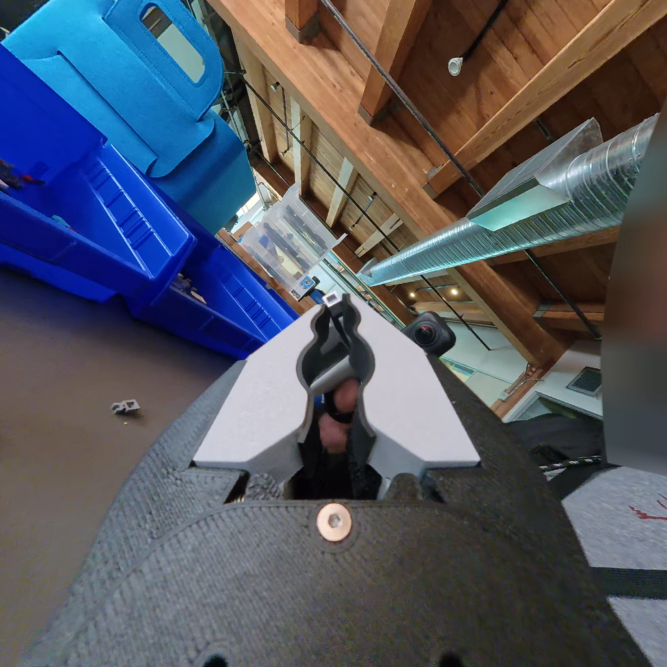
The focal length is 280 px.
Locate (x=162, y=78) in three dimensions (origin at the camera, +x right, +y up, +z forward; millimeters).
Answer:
(-271, 404, 444)

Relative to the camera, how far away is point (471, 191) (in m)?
3.56

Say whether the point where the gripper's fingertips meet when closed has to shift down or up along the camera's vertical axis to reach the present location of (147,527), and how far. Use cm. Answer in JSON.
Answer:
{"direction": "down", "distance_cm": 5.3}

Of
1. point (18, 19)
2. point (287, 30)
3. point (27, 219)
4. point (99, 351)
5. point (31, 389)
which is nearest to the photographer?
point (31, 389)

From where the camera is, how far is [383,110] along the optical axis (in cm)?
346.7

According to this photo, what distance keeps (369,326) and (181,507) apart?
80 millimetres

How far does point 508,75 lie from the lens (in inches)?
89.65

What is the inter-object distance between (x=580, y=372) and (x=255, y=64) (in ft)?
21.88

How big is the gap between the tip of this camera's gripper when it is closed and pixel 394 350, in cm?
6.2

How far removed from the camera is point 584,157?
1.53 metres

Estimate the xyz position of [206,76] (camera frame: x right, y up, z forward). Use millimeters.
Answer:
(-200, 405, 441)

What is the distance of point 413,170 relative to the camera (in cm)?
366.6

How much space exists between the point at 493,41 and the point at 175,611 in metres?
3.39

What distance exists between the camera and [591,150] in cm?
150.9

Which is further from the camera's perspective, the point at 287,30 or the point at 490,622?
the point at 287,30

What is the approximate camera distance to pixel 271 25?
3311 mm

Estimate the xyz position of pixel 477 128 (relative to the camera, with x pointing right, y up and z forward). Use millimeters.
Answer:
(1447, 2067, 2819)

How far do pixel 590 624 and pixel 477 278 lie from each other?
441.2cm

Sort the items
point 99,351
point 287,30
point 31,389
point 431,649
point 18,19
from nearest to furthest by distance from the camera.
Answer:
point 431,649 < point 31,389 < point 99,351 < point 18,19 < point 287,30

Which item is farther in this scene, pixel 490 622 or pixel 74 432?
pixel 74 432

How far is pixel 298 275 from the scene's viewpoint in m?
1.73

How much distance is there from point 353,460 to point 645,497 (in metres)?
0.21

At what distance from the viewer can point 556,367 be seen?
13.511 ft

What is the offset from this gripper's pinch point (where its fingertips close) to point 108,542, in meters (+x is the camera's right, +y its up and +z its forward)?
(-0.041, -0.054, -0.101)

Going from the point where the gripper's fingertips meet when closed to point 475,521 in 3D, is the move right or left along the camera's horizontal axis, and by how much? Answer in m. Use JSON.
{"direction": "right", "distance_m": 0.027}

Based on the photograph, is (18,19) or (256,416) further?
(18,19)

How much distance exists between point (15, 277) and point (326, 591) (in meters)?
0.29
